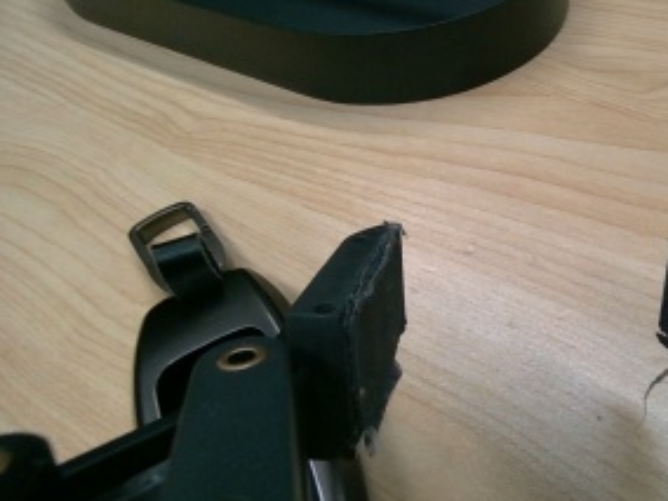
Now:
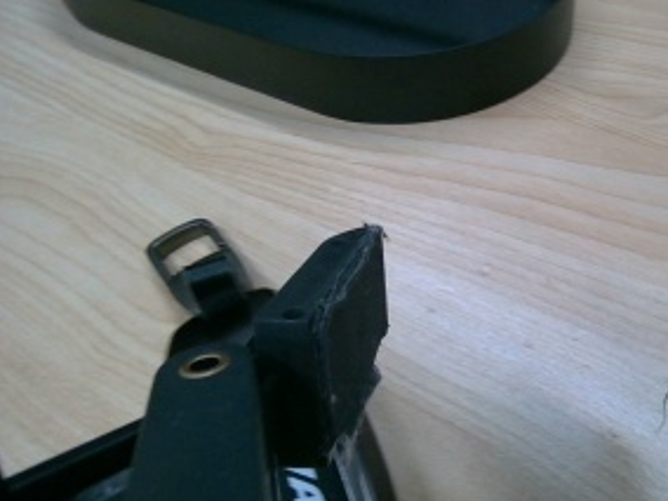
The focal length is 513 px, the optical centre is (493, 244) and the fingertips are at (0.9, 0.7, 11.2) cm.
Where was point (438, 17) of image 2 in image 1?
out of view
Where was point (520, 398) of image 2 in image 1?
[502, 379]
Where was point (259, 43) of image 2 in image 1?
[245, 24]
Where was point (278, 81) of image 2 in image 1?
[268, 64]
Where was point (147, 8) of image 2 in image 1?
out of view
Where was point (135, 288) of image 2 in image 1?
[117, 271]
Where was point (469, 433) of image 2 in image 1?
[447, 415]
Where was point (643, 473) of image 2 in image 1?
[628, 457]
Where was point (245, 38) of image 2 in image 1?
[232, 20]
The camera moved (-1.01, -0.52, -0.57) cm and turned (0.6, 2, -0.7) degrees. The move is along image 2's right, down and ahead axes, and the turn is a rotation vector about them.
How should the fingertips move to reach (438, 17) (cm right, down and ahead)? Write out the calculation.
Match in image 1: out of view, so can't triangulate
Depth ≈ 25.2 cm
Right of the camera = (x - centre x) * depth / focal length = (438 - 493) * 25.2 / 513 = -2.7 cm
Down from the camera = (y - centre y) * depth / focal length = (17 - 244) * 25.2 / 513 = -11.2 cm
From the fingertips = (right, down, depth) - fingertips = (-2.7, -11.2, 25.2) - (0.9, 0.7, 11.2) = (-3.6, -11.9, 14.0) cm
If I closed now, would that point be between the fingertips? no
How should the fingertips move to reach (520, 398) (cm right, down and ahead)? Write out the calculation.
Match in image 1: (502, 379)
Lens distortion: small
Corrected for the turn = (502, 379) rotated by (-0.6, -2, 0.7) degrees = (482, 385)
Disparity in x = 482 - 520 = -38 px
Pixels from centre = 482 - 493 = -11 px
Depth = (focal length * move right - pixels from centre * move ahead) / disparity = (513 * (-1.01) - (-11) * (-0.57)) / (-38) = (-518.13 - 6.27) / (-38) = -524.4 / (-38) = 13.8 cm
Right of the camera = (x - centre x) * depth / focal length = (520 - 493) * 13.8 / 513 = 0.7 cm
Down from the camera = (y - centre y) * depth / focal length = (398 - 244) * 13.8 / 513 = 4.1 cm
From the fingertips = (right, down, depth) - fingertips = (0.7, 4.1, 13.8) - (0.9, 0.7, 11.2) = (-0.2, 3.4, 2.6) cm
If I closed now, would that point be between the fingertips? no
